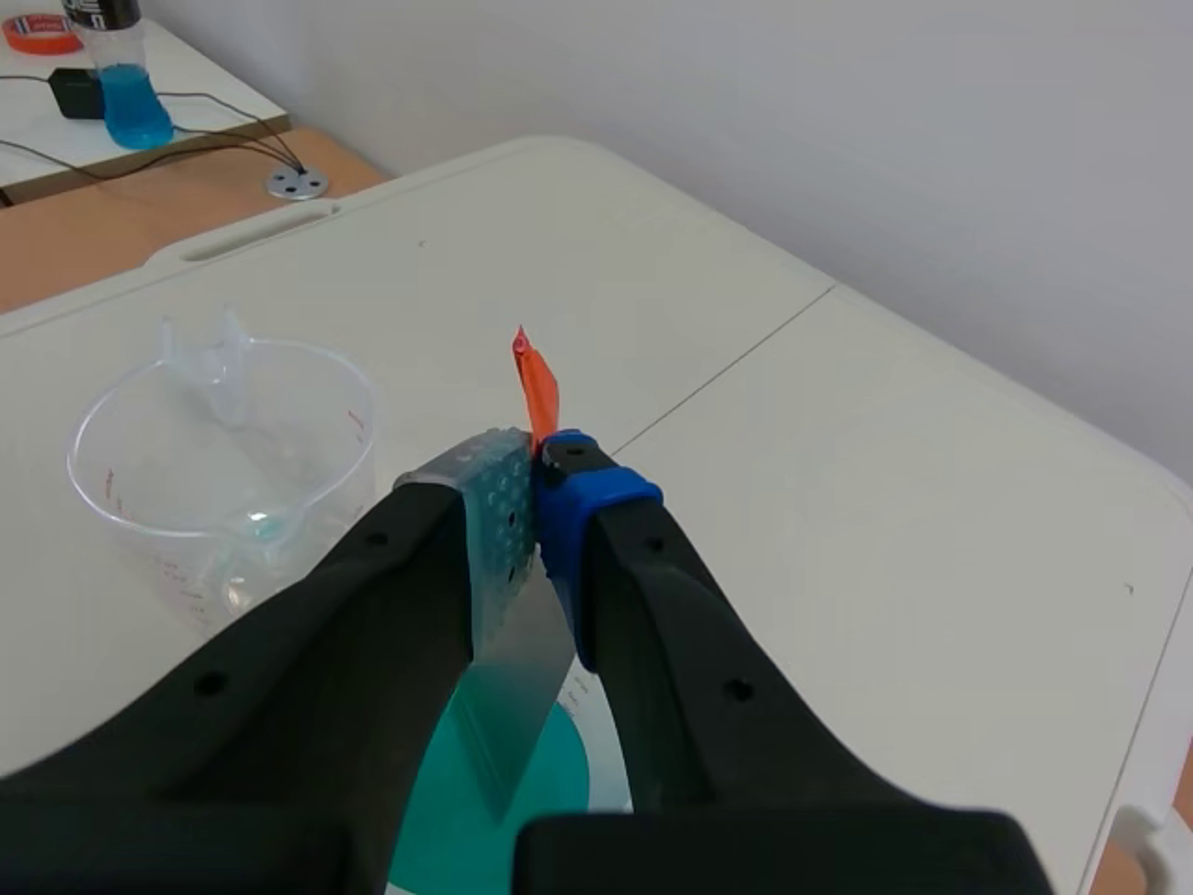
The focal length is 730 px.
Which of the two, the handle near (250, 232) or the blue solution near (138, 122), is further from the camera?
That's the blue solution.
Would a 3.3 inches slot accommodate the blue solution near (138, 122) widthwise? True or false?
true
